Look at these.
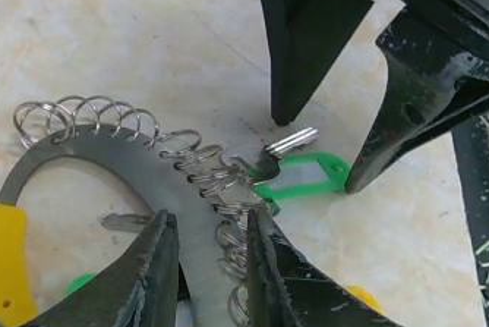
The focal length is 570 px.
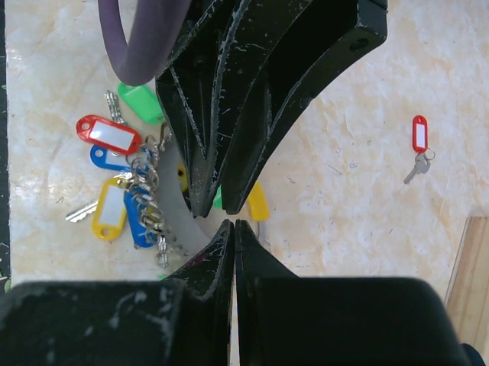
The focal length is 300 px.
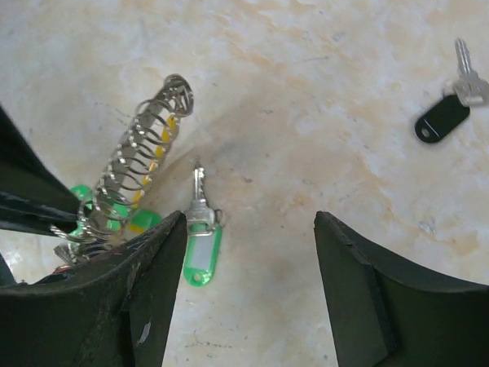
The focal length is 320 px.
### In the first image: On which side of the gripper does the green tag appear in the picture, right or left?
Right

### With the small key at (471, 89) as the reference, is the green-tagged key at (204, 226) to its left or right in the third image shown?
Left

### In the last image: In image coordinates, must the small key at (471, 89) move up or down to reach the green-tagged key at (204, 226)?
Down

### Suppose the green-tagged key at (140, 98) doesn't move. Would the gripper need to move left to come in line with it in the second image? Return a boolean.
True

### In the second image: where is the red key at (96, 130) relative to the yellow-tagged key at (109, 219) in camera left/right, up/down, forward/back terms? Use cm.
Left by 1 centimetre, then up by 7 centimetres, then forward by 0 centimetres

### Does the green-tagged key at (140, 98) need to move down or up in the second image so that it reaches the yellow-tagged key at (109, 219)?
Down

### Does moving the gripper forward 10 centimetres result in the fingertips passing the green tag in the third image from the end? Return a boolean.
True

